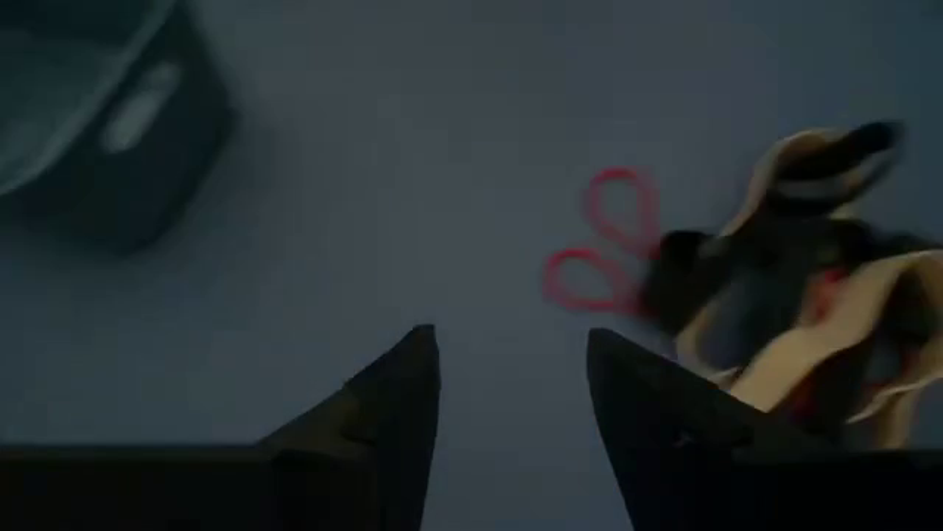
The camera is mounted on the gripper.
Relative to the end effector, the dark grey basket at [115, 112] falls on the left.
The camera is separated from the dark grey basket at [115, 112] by 18.7cm.
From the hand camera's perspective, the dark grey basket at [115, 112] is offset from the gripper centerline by 5.0cm up.
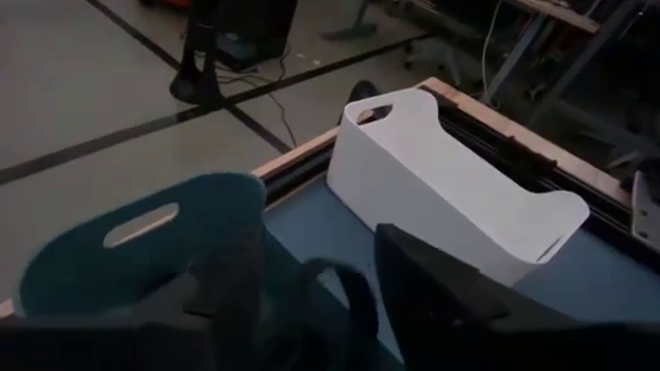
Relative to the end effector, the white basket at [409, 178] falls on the right.
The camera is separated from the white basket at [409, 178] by 29.8cm.
